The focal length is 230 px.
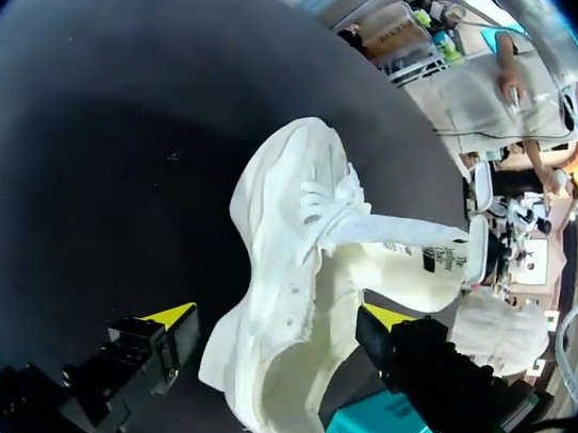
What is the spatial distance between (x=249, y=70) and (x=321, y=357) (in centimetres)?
29.3

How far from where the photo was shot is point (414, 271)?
111 millimetres

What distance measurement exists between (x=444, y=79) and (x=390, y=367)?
960 mm

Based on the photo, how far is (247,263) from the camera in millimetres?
205

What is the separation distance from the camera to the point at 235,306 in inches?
7.45

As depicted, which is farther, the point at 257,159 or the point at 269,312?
the point at 257,159

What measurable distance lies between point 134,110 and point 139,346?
19.4cm

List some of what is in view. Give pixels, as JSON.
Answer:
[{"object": "white mesh sneaker", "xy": [282, 270]}]

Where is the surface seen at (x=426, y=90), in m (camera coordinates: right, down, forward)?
(0.543, -0.494, 0.662)

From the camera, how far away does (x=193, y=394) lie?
162mm

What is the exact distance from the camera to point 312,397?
0.139 meters

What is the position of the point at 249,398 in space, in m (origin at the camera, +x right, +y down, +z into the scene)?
(-0.025, 0.122, 0.113)

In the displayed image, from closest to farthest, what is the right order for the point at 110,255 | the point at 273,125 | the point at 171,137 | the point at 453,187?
the point at 110,255 < the point at 171,137 < the point at 273,125 < the point at 453,187

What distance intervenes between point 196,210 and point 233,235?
0.135ft

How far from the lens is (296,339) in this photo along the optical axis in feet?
0.335

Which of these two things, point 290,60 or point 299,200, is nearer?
point 299,200

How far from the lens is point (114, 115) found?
0.463 ft

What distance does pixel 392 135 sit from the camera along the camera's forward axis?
36.0 cm
